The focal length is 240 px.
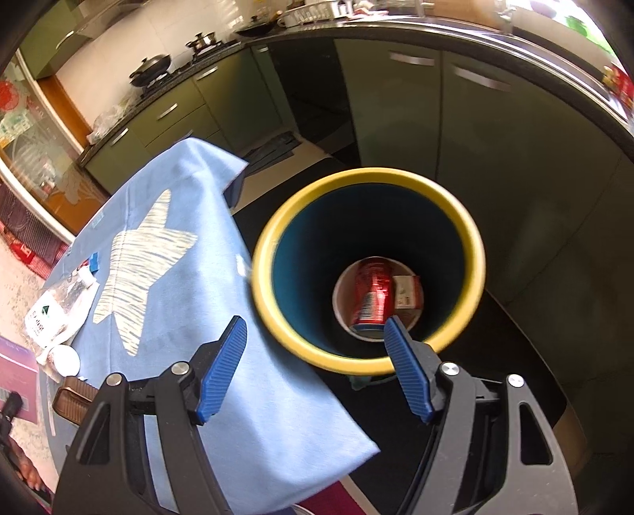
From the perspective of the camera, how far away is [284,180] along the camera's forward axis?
1303 mm

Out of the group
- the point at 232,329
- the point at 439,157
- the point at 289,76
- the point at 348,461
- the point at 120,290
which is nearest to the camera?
the point at 232,329

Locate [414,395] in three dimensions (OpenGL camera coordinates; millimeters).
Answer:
(34, -48, -70)

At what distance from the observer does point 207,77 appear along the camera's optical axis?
104.2cm

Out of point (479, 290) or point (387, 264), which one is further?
point (387, 264)

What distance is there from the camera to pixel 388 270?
0.343 metres

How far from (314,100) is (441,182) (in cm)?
70.1

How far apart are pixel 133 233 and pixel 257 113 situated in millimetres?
1438

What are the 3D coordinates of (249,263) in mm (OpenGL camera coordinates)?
(-82, -8, -289)

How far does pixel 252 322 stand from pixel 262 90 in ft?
5.172

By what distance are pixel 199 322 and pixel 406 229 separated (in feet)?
0.879

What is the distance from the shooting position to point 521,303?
54.4 cm

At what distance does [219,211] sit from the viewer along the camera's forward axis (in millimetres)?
275

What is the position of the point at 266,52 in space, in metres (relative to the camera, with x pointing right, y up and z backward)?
(-0.265, 1.080, -0.926)

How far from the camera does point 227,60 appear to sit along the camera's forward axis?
1017 millimetres

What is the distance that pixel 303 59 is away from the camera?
74.7cm

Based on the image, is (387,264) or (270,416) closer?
(270,416)

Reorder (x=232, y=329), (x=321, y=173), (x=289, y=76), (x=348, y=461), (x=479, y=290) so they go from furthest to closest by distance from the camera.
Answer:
(x=321, y=173) → (x=289, y=76) → (x=479, y=290) → (x=348, y=461) → (x=232, y=329)

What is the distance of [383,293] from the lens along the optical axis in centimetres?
32.1

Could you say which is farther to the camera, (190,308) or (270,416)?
(190,308)

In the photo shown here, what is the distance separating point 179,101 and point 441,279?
156.7 cm

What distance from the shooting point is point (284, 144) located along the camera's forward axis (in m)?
1.524

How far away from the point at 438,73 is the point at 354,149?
0.620 m
